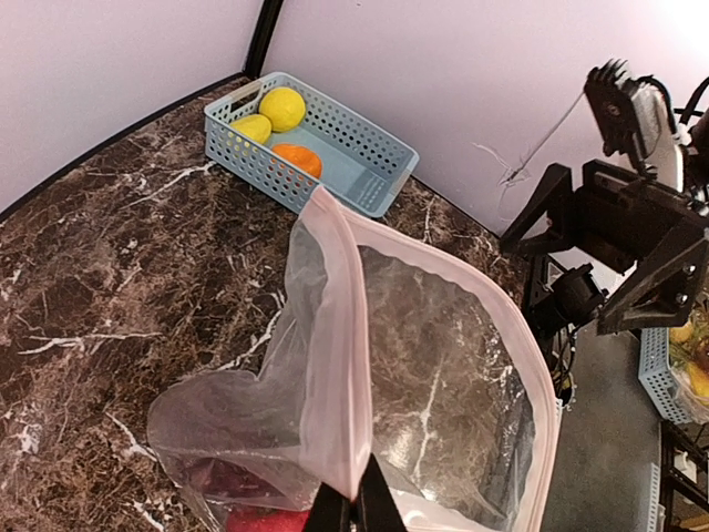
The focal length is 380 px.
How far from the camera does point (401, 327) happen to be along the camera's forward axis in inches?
19.81

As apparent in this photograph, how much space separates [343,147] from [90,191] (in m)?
0.428

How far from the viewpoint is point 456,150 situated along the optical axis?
71.5cm

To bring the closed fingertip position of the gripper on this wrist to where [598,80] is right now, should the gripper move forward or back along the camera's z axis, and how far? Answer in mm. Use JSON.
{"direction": "forward", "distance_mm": 56}

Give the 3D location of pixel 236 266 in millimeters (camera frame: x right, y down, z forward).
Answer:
(-135, -2, 461)

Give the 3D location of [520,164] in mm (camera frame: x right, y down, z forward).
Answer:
(344, -202, 674)

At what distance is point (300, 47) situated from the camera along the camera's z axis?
0.703m

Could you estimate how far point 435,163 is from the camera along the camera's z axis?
2.477ft

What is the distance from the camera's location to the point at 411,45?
0.616 metres

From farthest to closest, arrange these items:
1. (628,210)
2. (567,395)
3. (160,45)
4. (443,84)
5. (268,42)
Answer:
(268,42) → (443,84) → (567,395) → (160,45) → (628,210)

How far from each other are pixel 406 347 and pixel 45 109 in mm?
583

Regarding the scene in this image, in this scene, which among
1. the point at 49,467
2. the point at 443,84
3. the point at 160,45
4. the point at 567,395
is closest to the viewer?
the point at 49,467

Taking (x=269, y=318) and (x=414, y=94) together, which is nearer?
(x=269, y=318)

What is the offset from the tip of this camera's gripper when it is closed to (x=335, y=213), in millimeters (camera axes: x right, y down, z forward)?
(-6, -73, 42)

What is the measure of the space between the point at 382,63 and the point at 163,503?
0.763 metres

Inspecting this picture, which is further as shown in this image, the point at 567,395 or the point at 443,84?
the point at 443,84

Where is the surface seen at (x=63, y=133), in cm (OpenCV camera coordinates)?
(-40.3, -19.2, 41.7)

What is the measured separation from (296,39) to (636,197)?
729 millimetres

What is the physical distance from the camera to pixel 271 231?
1.688 ft

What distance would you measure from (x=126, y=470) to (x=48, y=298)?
0.209 metres

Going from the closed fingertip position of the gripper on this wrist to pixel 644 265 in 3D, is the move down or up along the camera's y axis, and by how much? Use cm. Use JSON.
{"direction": "up", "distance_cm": 5.5}

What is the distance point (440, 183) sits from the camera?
30.67 inches

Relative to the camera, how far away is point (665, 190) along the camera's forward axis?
0.581 feet

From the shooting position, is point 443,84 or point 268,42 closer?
point 443,84

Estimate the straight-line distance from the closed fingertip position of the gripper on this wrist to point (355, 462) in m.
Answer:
0.021

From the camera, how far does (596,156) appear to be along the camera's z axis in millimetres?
588

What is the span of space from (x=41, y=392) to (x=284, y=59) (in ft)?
2.483
